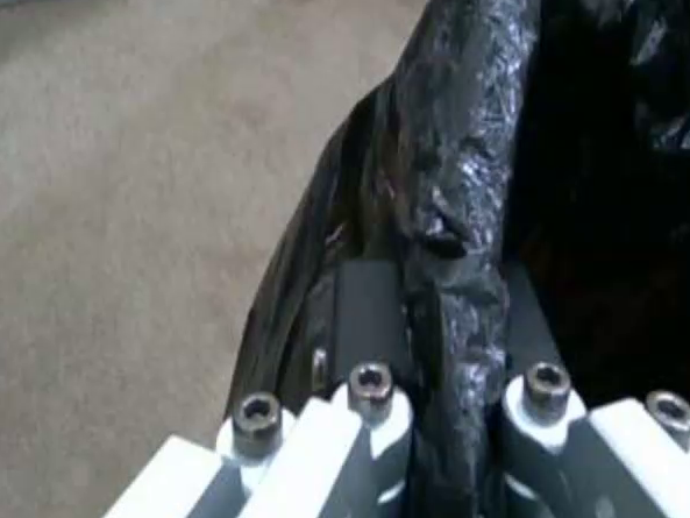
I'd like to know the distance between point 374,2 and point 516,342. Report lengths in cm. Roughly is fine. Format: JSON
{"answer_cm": 98}
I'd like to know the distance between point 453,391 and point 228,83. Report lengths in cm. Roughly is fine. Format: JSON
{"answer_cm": 68}
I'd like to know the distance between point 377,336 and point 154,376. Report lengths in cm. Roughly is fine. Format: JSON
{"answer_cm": 42}
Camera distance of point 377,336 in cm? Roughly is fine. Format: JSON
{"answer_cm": 10}
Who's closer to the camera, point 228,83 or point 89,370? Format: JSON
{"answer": "point 89,370"}
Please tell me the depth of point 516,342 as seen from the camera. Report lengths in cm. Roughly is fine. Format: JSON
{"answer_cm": 10}
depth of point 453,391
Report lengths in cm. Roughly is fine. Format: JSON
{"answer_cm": 9}
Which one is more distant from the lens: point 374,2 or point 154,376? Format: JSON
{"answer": "point 374,2"}
